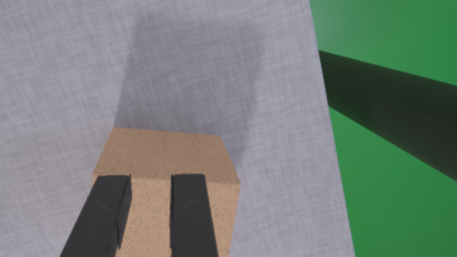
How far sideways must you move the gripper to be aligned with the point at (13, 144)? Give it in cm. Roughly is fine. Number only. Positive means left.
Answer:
11
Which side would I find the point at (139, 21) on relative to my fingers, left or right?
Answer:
left
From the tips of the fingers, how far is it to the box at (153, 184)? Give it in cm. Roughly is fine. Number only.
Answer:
5
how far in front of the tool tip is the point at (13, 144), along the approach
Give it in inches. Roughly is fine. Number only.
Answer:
4
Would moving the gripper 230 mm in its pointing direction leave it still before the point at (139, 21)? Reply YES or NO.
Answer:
NO.
